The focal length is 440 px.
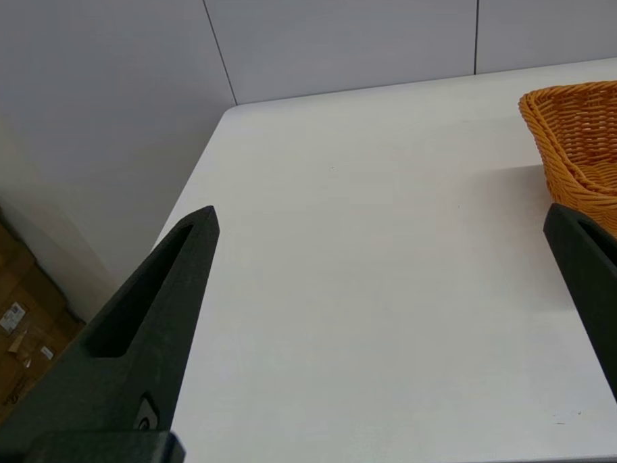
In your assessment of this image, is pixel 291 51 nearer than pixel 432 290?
No

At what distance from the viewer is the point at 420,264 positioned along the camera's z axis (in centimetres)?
39.5

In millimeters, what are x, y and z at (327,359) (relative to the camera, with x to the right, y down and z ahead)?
(15, 100, 339)

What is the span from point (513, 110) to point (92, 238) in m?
0.882

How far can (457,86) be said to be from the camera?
66.8 centimetres

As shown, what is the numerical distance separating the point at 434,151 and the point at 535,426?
0.354 meters

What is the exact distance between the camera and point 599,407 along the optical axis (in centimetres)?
26.5

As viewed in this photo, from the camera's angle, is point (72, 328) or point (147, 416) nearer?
point (147, 416)

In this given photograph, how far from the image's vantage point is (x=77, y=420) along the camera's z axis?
0.215 feet

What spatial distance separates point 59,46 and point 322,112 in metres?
0.431

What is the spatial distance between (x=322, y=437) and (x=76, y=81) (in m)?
0.731

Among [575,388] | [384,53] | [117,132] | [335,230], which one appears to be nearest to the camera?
[575,388]

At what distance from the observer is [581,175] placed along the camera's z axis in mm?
306

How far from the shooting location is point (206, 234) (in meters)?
0.113

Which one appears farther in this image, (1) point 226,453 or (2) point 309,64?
(2) point 309,64

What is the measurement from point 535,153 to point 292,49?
0.410m

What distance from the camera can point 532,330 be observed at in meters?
0.319

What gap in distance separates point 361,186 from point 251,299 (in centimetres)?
19.0

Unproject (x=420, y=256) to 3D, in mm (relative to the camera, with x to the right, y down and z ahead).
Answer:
(106, 23, 402)

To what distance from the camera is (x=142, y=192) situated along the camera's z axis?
90.9 cm

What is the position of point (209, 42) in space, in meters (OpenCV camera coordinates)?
(-0.154, -0.297, 0.708)

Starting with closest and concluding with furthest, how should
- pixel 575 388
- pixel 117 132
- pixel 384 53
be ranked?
pixel 575 388
pixel 384 53
pixel 117 132

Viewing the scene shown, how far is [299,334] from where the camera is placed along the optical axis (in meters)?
0.363
